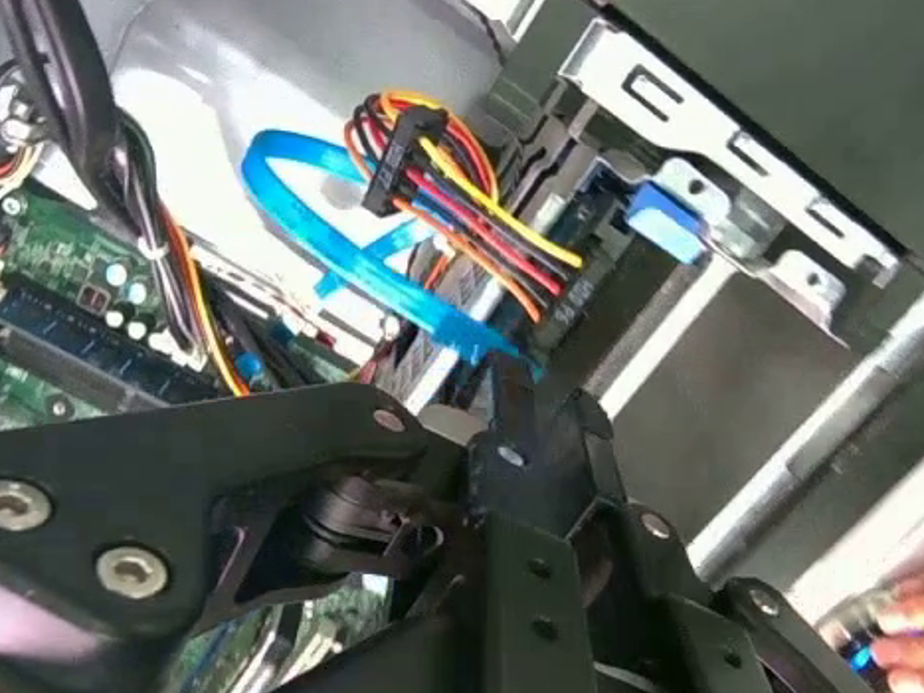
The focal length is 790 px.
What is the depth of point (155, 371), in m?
0.32
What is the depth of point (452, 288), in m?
0.23
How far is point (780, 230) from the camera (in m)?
0.17
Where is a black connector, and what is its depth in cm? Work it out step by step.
Location: (418, 121)
Opposite edges: (380, 215), (428, 108)
Size in pixels = sqrt((428 - 380)^2 + (215 - 108)^2) = 117 px
Physical size ≈ 2.5 cm
Distance = focal length * physical size / size in pixels = 790 * 2.5 / 117 = 16.9 cm
